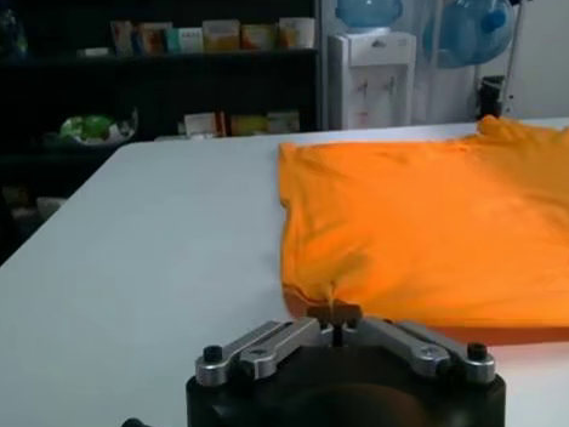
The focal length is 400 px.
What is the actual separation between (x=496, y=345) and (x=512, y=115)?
7.138 feet

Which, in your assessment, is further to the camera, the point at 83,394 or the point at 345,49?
the point at 345,49

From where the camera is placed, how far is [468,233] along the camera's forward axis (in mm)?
374

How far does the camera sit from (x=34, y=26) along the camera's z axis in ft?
5.744

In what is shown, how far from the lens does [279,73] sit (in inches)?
72.86

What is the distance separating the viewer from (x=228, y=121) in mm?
1908

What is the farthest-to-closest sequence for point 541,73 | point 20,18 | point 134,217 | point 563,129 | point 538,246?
1. point 541,73
2. point 20,18
3. point 563,129
4. point 134,217
5. point 538,246

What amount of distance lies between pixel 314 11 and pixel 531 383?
1.788 meters

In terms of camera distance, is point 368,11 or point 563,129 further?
point 368,11

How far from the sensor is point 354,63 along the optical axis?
1501mm

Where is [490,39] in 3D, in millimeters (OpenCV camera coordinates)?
(769, -648, 1424)

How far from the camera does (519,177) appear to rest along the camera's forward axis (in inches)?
18.81

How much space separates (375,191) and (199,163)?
27.2 centimetres

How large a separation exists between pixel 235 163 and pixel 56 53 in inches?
63.18

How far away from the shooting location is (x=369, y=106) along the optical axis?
161.4 centimetres

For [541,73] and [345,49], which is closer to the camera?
[345,49]

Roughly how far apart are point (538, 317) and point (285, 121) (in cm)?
168.4

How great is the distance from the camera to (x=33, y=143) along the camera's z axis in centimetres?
180.0

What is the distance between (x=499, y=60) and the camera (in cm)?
187.6

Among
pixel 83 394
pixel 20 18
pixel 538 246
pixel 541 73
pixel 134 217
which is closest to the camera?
pixel 83 394

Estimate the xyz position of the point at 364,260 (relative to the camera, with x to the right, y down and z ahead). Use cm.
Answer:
(6.9, 4.0, 33.8)

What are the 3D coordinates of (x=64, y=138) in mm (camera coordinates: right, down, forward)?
(-900, -307, 1699)

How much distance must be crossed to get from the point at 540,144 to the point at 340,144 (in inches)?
11.57
